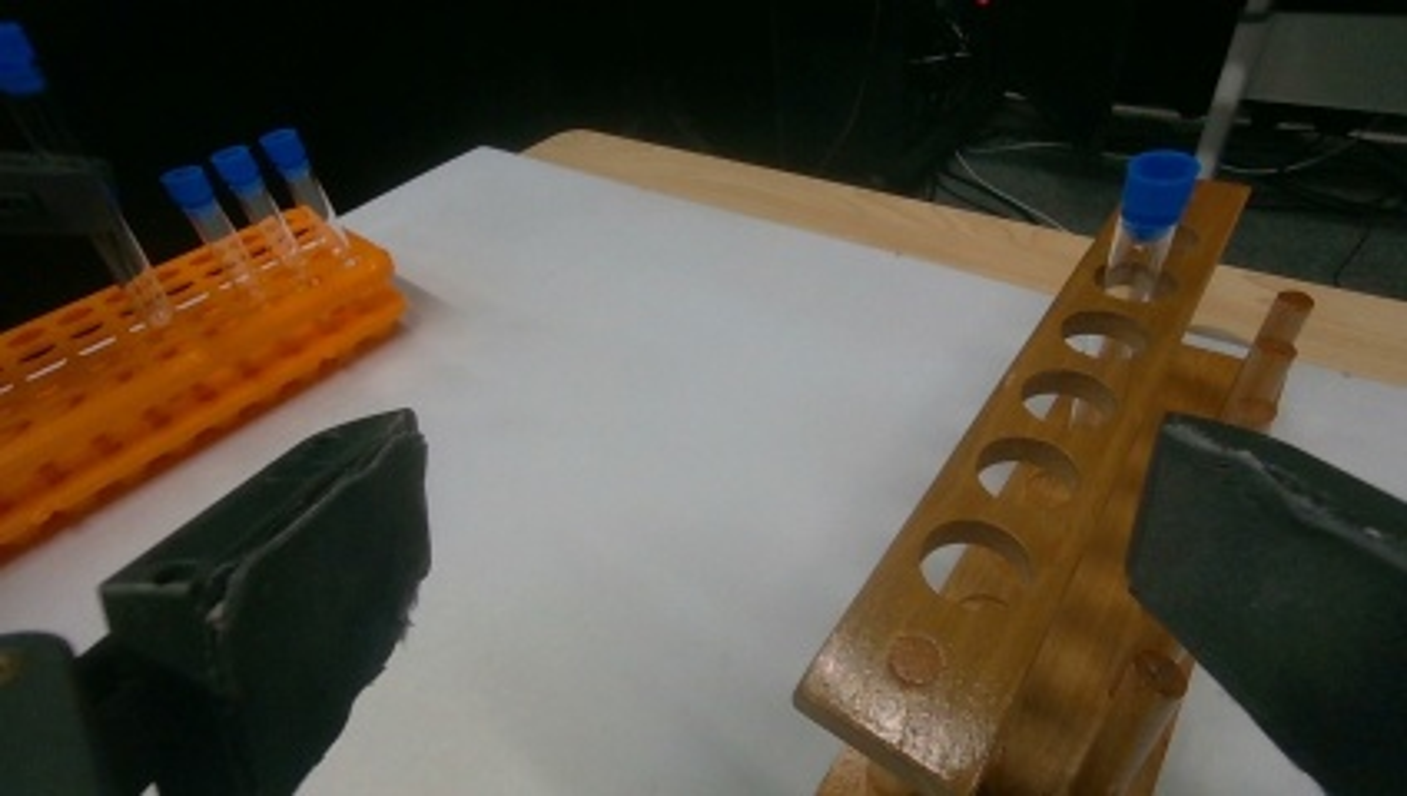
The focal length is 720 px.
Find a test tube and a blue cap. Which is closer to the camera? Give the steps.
Test tube: pixel (184, 180), depth ≈ 31.0 cm
Blue cap: pixel (1159, 177), depth ≈ 18.8 cm
Depths: 18.8 < 31.0
Closer: blue cap
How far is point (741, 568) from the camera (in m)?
0.260
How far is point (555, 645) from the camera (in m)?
0.247
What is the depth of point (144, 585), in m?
0.053
